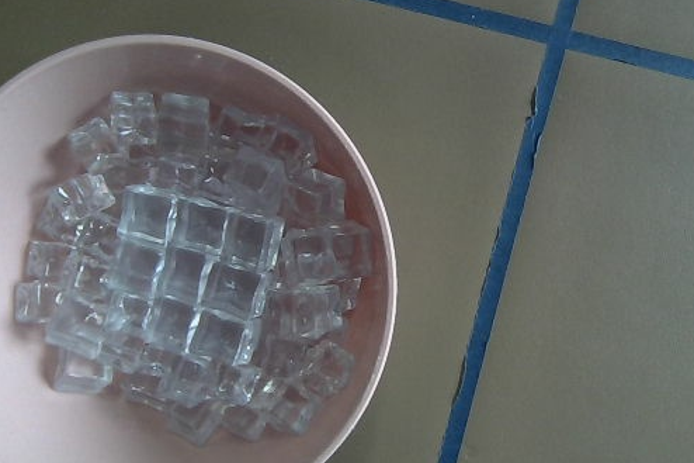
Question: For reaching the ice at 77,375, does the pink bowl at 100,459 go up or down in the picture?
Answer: Up

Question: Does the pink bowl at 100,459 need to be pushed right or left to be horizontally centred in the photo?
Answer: Right

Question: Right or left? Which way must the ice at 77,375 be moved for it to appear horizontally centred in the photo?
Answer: Right

